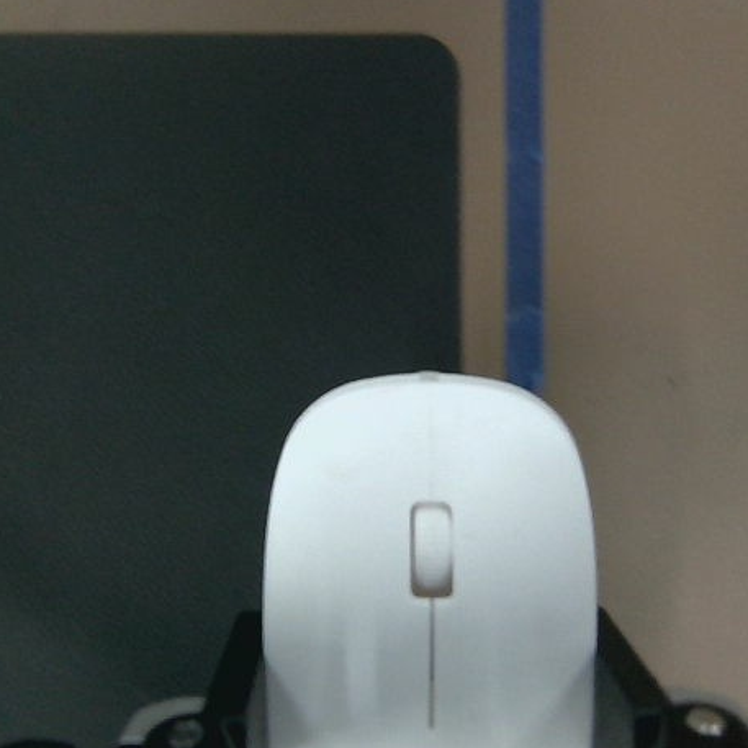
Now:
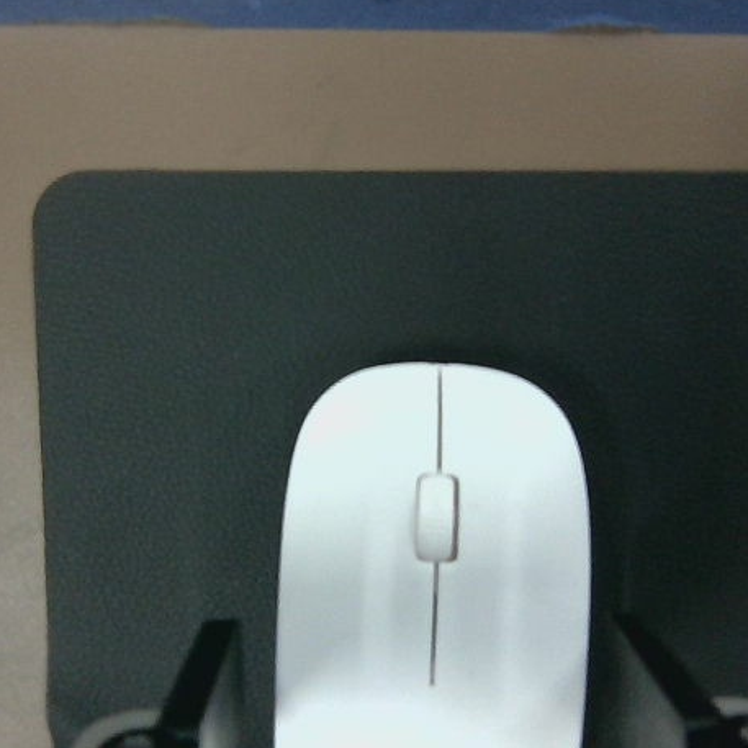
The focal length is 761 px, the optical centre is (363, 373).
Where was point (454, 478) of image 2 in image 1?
moved
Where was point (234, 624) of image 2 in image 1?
on the gripper
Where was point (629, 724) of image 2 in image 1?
on the gripper
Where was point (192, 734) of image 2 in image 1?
on the gripper
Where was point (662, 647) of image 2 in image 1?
on the gripper
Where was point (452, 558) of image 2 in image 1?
moved
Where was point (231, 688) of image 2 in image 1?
on the gripper
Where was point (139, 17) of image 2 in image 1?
out of view
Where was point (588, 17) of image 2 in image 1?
out of view
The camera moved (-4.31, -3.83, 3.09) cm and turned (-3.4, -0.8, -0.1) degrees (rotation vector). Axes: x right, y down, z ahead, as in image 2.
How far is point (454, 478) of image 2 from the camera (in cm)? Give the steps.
In image 1: it moved, so can't triangulate
Depth by eye ≈ 14.1 cm
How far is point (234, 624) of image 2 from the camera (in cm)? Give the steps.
In image 1: it moves with the camera, so can't triangulate
Depth by eye ≈ 15.0 cm
